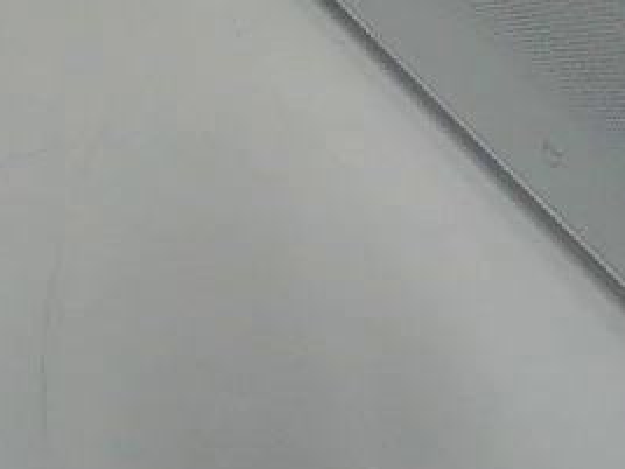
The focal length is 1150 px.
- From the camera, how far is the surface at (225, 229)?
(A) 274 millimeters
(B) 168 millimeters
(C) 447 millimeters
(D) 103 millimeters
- C
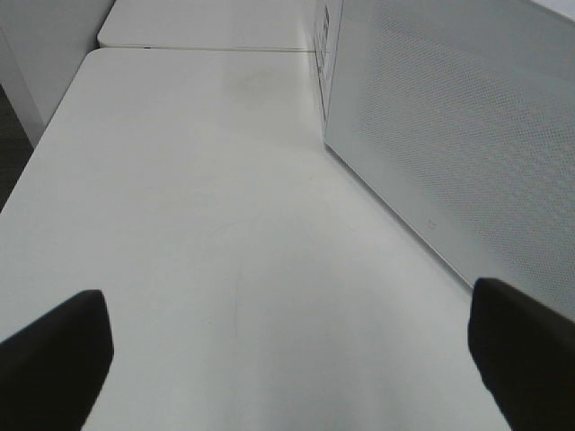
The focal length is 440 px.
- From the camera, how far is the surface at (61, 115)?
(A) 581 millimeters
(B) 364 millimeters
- A
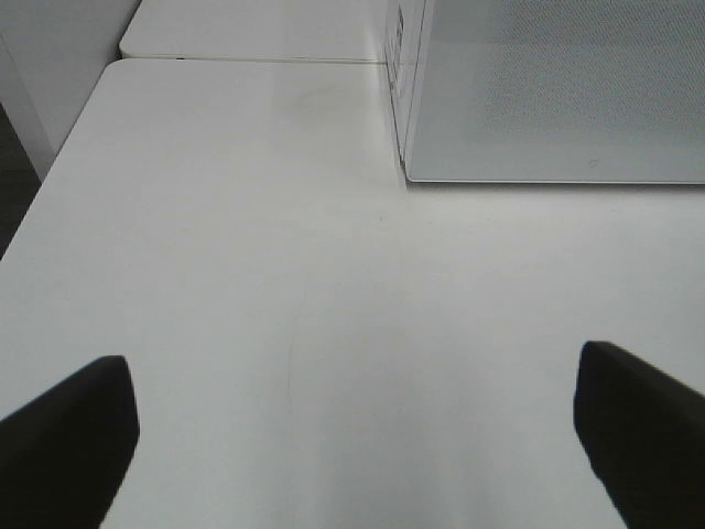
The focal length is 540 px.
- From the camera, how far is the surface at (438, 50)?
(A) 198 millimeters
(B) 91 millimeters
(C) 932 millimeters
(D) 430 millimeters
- D
